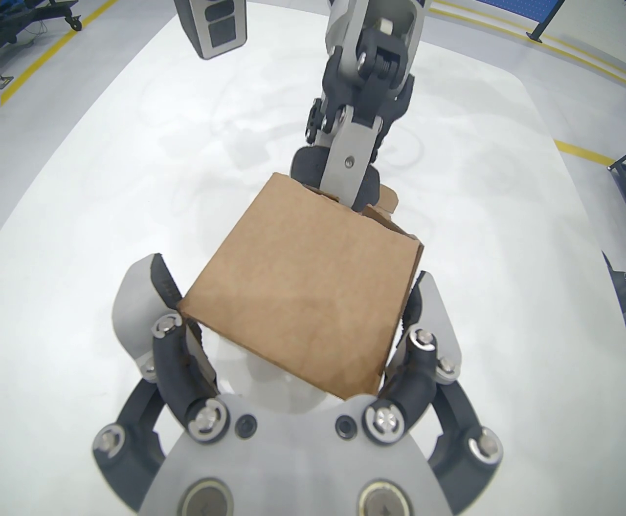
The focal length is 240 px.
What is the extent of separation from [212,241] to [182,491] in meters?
0.163

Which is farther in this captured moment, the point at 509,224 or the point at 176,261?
the point at 509,224

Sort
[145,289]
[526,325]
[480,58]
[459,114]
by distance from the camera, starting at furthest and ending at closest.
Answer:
1. [480,58]
2. [459,114]
3. [526,325]
4. [145,289]

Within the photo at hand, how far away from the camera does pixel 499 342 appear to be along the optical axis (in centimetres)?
18.2

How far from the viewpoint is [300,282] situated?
0.315ft

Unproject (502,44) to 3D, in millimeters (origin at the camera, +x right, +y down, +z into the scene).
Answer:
(1712, -1840, 1745)

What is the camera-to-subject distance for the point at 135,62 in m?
0.273

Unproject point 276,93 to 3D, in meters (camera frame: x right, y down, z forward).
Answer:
(-0.028, -0.200, 0.272)

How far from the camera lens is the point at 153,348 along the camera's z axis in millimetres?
72

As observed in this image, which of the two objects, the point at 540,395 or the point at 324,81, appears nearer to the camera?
the point at 324,81

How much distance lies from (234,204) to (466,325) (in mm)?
219

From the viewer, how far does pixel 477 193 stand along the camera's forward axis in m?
0.247

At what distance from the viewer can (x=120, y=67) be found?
1.233 meters

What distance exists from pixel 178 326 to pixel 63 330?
0.140 m

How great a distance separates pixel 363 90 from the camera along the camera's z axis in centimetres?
10.8

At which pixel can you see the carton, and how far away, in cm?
(303, 292), 9.4 cm

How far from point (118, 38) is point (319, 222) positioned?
224.5cm

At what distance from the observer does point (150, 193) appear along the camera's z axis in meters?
0.200
